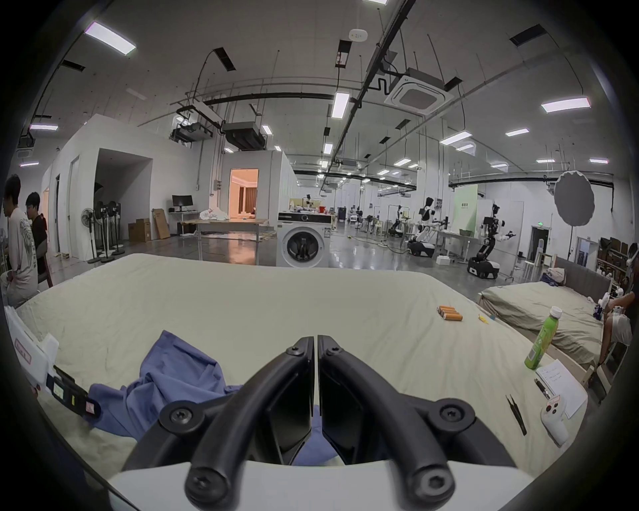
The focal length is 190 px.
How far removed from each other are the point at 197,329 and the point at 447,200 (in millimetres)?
7902

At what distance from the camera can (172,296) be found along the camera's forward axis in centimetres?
52.9

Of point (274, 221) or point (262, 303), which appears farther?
point (274, 221)

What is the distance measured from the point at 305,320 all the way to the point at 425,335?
0.346 m

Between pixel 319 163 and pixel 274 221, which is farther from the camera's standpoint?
pixel 319 163

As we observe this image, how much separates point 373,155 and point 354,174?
185.3 cm

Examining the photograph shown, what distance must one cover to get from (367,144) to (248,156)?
19.201 ft

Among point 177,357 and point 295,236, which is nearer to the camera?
point 177,357

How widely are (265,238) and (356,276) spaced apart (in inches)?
175.23

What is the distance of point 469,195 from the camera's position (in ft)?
12.691

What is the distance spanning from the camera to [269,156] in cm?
615.3

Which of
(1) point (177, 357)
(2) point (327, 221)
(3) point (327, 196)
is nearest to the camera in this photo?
(1) point (177, 357)

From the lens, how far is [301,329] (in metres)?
0.473

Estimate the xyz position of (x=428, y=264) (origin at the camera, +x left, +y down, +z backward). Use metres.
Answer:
(-2.353, 0.191, -3.653)

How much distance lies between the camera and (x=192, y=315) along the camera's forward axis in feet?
1.491

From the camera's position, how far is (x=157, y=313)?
0.417m

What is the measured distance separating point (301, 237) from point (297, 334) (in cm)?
175.9

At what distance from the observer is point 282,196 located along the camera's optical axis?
6899mm

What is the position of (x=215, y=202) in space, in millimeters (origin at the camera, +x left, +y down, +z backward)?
(3818, -1949, -6069)

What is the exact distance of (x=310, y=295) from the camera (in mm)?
680

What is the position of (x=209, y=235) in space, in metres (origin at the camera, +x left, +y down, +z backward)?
(3.536, -0.657, -5.419)

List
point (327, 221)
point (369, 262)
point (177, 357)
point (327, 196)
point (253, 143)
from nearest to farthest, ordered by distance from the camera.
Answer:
point (177, 357)
point (327, 221)
point (369, 262)
point (253, 143)
point (327, 196)

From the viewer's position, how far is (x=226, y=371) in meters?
0.299
